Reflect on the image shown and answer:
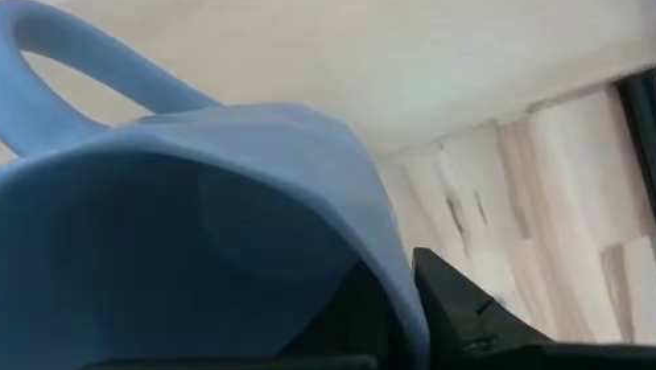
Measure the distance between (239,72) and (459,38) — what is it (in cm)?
9.7

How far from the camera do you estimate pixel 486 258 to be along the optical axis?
1.086 ft

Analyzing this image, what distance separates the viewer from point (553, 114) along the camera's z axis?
32.5 centimetres

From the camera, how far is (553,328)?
12.98 inches

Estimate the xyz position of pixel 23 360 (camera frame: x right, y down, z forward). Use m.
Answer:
(-0.060, 0.034, 0.085)

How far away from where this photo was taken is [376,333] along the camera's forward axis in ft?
0.212

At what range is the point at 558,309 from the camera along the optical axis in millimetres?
329

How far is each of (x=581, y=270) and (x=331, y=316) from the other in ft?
1.084

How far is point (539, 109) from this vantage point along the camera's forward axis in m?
0.326

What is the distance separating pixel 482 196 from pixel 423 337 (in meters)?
0.279

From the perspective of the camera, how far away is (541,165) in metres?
0.327

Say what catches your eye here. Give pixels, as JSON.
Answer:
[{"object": "grey-blue mug", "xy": [174, 229]}]

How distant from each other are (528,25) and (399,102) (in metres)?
0.065

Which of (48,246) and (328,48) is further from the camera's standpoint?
(328,48)

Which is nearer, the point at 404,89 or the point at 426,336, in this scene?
the point at 426,336

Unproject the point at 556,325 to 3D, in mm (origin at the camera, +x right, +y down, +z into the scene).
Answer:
(182, 112, 329)

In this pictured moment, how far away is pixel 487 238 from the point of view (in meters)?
0.331

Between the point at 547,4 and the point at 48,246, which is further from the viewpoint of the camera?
the point at 547,4
